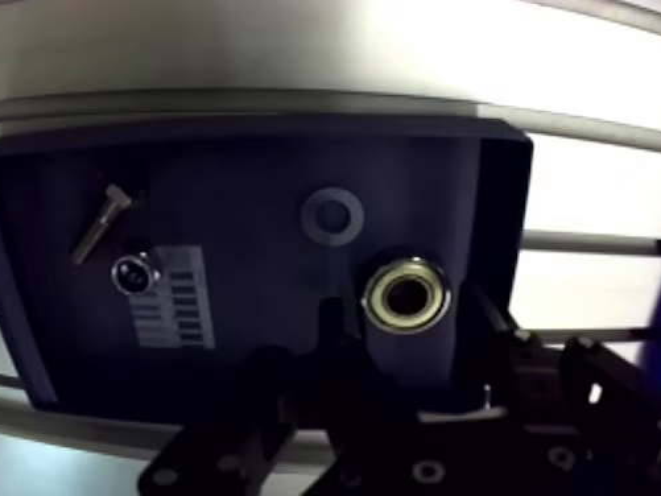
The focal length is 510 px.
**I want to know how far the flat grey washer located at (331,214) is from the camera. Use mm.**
188

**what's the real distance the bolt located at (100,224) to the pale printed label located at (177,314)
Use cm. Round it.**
5

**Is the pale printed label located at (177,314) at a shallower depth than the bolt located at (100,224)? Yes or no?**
No.

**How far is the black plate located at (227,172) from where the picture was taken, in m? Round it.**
0.18

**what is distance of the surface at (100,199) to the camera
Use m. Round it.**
0.18

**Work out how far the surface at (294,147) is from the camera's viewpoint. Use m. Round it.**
0.18

